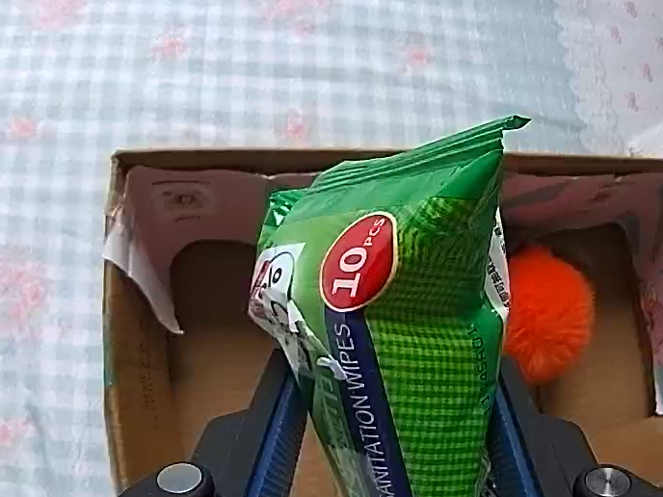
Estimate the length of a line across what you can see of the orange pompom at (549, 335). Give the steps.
True span ~ 7.0 cm
Opposite edges: (546, 383), (555, 253)
Apparent span = sqrt((555 - 546)**2 + (383 - 253)**2) = 130 px
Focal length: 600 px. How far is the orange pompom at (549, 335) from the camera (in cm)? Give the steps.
Depth = focal length * true span / apparent span = 600 * 7.0 / 130 = 32.3 cm
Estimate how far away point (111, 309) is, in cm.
20.4
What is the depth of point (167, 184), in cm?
24.9
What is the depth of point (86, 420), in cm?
27.5
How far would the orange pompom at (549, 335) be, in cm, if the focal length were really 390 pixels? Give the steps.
Depth = focal length * true span / apparent span = 390 * 7.0 / 130 = 21.0 cm
